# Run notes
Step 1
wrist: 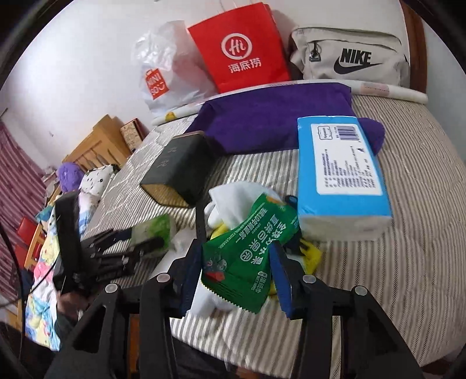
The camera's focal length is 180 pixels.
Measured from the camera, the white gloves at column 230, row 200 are 19 cm away.
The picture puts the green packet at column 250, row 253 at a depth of 12 cm.
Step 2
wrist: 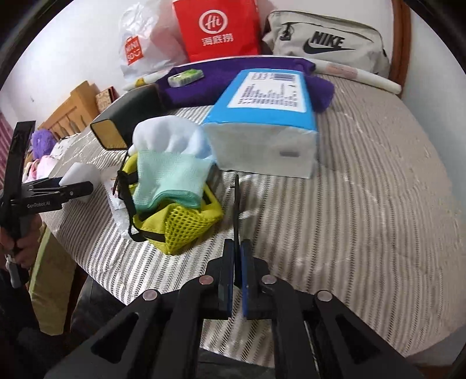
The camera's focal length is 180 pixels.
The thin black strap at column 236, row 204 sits 15 cm from the camera.
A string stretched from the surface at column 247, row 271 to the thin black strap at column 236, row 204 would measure 7 cm.
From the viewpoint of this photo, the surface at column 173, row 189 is 13 cm away.
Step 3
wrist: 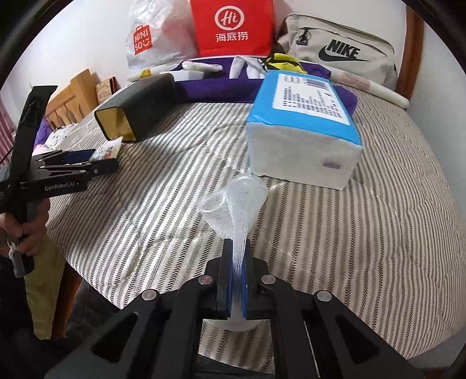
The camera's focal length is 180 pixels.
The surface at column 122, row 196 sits 16 cm from the camera.
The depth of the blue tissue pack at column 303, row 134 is 11 cm.
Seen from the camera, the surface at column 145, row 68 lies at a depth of 42 cm.
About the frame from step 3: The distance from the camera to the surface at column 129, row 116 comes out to 18 cm.
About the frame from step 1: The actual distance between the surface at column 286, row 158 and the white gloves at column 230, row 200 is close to 13 cm.
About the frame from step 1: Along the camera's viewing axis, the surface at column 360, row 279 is 14 cm out.
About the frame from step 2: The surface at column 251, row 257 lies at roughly 9 cm from the camera.
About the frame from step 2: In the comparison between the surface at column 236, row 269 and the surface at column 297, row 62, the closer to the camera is the surface at column 236, row 269.
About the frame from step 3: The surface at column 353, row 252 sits 12 cm from the camera.
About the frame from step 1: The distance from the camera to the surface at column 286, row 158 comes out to 27 cm.
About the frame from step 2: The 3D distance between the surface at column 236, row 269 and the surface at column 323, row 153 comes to 15 cm.
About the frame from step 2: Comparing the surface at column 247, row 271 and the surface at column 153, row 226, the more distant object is the surface at column 153, row 226.
